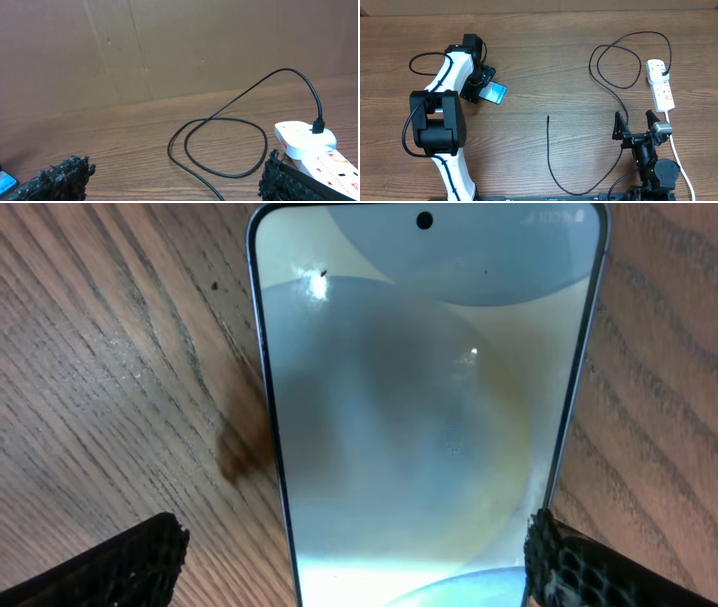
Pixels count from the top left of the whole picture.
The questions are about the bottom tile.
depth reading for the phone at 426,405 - 0.090 m.
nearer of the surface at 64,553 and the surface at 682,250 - The surface at 682,250.
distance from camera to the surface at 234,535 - 0.119 m.
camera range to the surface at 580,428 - 0.102 m.
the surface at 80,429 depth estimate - 0.105 m.
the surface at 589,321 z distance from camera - 0.083 m.
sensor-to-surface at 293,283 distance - 0.079 m.
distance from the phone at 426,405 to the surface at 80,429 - 0.099 m.
